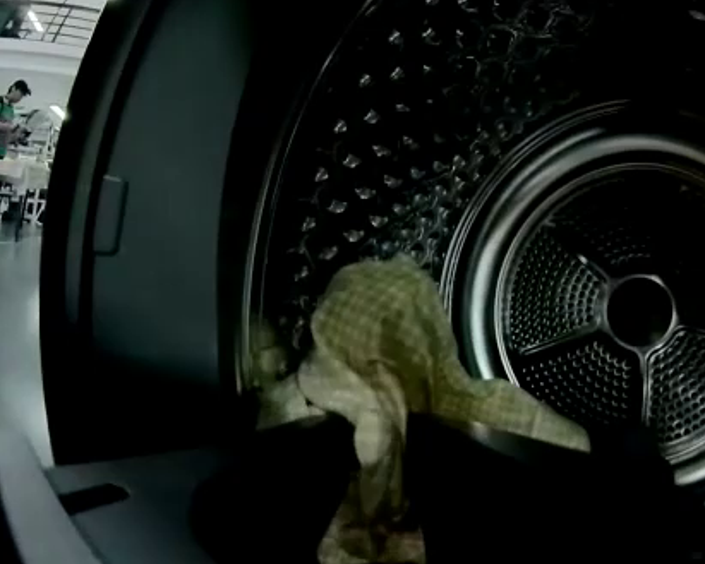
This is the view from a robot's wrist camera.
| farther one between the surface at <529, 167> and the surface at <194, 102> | The surface at <529, 167>. |
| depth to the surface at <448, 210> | 36.0 cm. |
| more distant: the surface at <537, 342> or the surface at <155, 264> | The surface at <537, 342>. |
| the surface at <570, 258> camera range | 29.9 cm. |
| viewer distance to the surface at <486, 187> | 35.1 cm. |
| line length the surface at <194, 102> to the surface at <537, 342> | 44.9 cm. |
